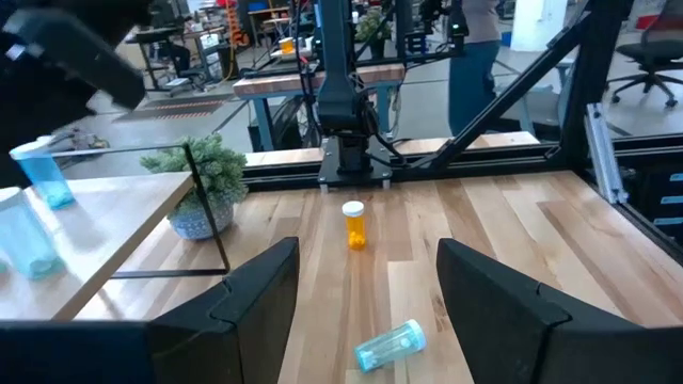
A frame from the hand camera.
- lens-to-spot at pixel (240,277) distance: 7.5 centimeters
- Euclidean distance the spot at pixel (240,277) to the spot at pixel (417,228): 42.8 centimeters
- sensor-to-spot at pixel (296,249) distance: 9.6 centimeters
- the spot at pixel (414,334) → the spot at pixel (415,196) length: 27.9 centimeters
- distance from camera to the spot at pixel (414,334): 31.3 centimeters
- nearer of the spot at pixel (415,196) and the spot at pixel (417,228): The spot at pixel (417,228)
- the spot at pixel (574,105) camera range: 52.1 centimeters
